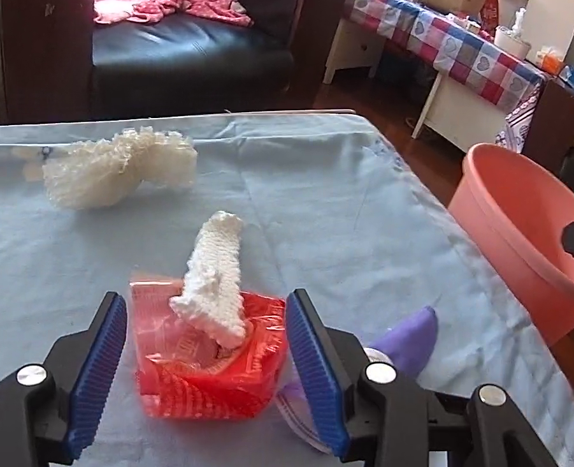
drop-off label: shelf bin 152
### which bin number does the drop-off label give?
the label gives bin number 152.

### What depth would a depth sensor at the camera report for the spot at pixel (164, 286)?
6.9 inches

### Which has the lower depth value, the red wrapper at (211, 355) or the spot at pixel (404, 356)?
the red wrapper at (211, 355)

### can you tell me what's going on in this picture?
a gripper with two dark fingers is reaching over a light blue table that has a shiny red packet with a white bumpy piece on it, a crumpled whitish bundle, a purple and white item and a pinkish tub.

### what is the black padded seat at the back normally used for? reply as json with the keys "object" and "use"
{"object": "black padded seat", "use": "sitting on"}

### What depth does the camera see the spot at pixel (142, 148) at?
8.9 inches

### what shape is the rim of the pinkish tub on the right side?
rounded, like a circle

